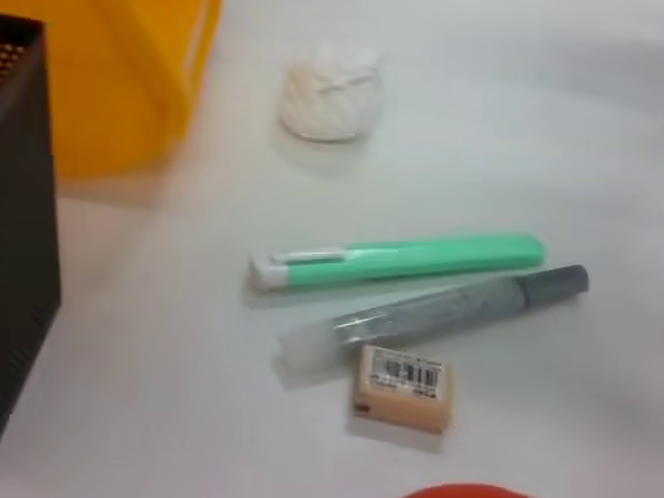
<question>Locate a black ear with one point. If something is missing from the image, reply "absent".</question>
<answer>absent</answer>
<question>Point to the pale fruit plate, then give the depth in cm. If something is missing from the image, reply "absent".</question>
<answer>absent</answer>
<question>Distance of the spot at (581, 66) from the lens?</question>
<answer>48.8 cm</answer>
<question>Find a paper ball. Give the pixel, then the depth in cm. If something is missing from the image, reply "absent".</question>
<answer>(331, 95), 41.8 cm</answer>
